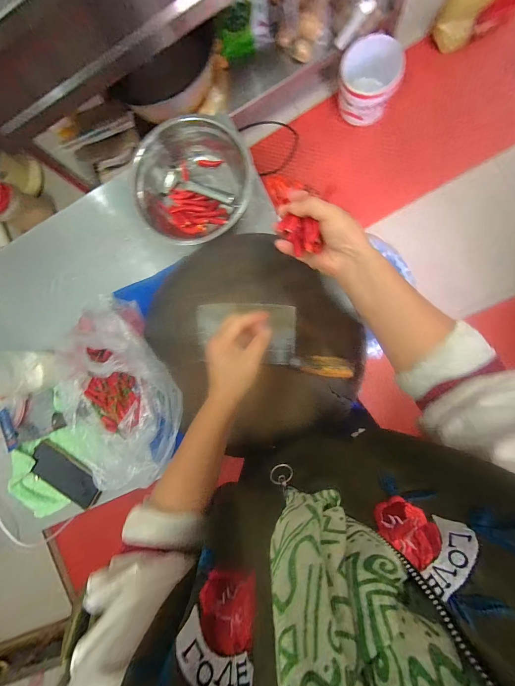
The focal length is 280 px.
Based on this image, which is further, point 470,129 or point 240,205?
point 470,129

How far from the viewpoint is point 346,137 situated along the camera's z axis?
127.1 centimetres

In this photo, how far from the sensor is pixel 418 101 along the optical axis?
1240mm

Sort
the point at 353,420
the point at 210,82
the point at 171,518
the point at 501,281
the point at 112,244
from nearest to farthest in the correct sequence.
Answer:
the point at 171,518, the point at 353,420, the point at 112,244, the point at 210,82, the point at 501,281

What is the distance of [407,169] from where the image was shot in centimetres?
128.1

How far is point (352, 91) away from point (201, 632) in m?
1.615

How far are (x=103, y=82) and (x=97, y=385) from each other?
1.108m

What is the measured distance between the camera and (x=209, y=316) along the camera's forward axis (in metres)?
0.510

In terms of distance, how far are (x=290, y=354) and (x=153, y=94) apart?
119.3 cm

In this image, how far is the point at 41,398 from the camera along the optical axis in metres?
0.617

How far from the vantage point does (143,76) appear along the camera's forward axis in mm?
1005

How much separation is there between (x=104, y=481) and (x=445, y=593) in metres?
0.524

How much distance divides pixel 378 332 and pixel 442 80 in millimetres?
1514

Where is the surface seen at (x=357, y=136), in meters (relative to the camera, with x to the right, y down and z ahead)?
(0.444, -0.916, 1.255)

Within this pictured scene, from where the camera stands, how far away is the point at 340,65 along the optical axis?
1.110 metres

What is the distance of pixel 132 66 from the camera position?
0.976 metres

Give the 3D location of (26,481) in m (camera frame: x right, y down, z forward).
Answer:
(-0.500, 0.300, 0.614)

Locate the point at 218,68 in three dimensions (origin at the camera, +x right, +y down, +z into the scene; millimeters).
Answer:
(-151, -1070, 1102)

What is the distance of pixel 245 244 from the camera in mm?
492

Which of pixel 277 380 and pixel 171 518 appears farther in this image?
pixel 277 380

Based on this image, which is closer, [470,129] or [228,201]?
[228,201]

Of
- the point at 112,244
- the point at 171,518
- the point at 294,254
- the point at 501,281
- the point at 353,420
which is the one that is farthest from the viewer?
the point at 501,281

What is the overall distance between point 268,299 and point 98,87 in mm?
1123
